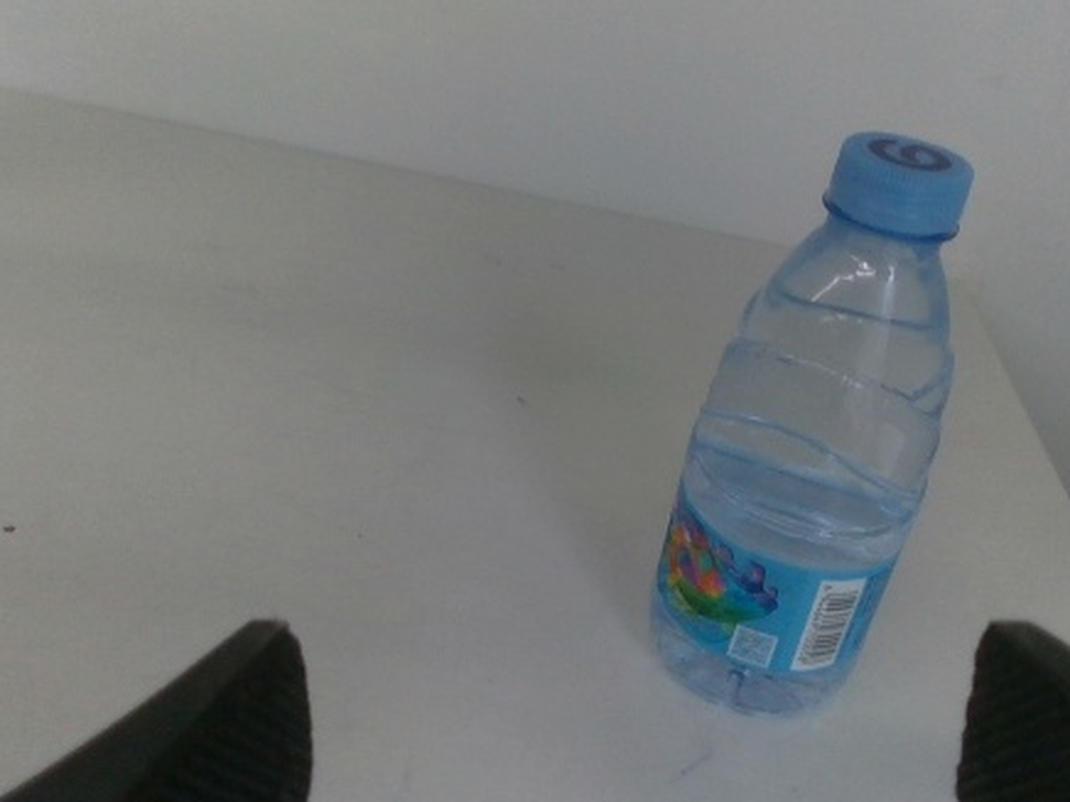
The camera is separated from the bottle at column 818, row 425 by 27 cm.
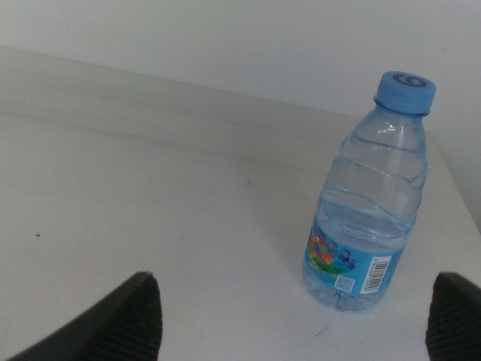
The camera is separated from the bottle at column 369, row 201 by 27 cm.
